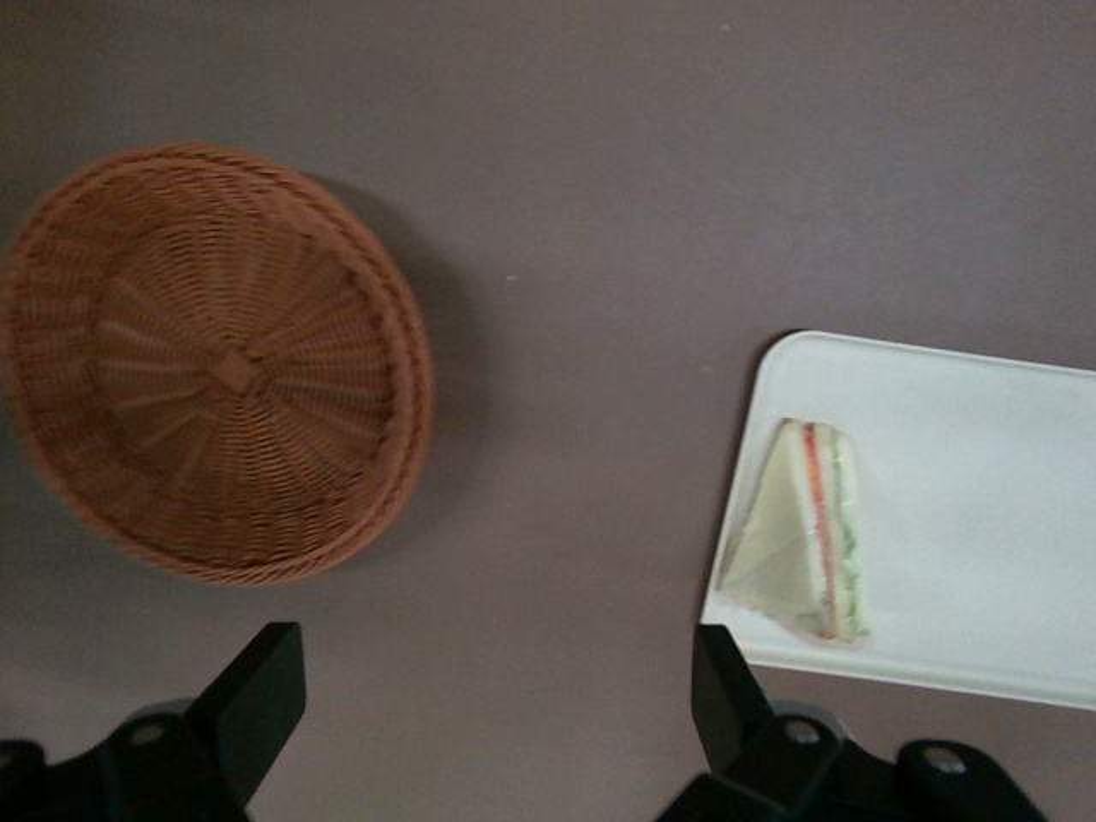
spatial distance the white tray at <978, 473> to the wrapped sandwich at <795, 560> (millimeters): 166
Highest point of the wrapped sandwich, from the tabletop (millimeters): 106
